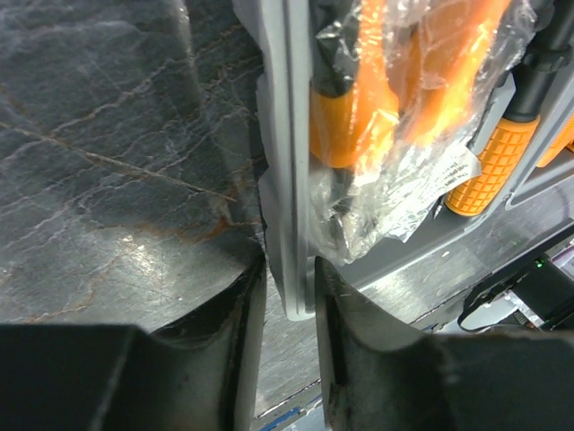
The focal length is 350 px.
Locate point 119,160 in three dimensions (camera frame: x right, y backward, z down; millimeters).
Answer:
(-42, -85, -14)

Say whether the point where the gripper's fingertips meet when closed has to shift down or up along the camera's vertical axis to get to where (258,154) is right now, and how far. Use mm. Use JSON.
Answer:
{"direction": "up", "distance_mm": 38}

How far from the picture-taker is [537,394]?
0.099ft

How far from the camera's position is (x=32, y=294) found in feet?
0.330

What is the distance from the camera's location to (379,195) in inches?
4.32

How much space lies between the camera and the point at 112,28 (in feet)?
0.214

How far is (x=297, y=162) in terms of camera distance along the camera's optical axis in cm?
7.8

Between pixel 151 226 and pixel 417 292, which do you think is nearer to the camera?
pixel 151 226

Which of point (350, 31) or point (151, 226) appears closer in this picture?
point (350, 31)

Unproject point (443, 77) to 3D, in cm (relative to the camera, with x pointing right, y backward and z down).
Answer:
(3.5, -8.2, -3.2)

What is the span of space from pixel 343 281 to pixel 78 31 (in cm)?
9.0

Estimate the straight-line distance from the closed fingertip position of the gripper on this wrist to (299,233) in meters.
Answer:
0.051

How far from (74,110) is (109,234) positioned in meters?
0.039

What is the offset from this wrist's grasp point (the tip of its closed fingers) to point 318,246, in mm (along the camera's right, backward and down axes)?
(11, 23, -9)

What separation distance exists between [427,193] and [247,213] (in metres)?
0.063

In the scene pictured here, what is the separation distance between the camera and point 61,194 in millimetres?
83

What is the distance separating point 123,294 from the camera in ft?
0.393

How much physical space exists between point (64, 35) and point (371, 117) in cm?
6.1

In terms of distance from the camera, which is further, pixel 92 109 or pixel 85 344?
pixel 92 109

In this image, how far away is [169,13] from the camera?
68 millimetres

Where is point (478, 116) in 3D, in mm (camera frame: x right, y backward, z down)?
(56, -105, -30)

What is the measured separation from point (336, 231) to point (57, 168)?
0.081m

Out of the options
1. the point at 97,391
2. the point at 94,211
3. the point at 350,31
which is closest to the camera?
the point at 97,391

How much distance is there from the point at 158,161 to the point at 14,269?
0.157ft

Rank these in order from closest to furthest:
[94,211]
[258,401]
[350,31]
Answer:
1. [350,31]
2. [94,211]
3. [258,401]

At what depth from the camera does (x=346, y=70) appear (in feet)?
0.223

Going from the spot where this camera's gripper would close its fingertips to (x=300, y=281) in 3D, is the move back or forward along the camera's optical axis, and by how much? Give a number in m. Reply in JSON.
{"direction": "back", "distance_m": 0.026}
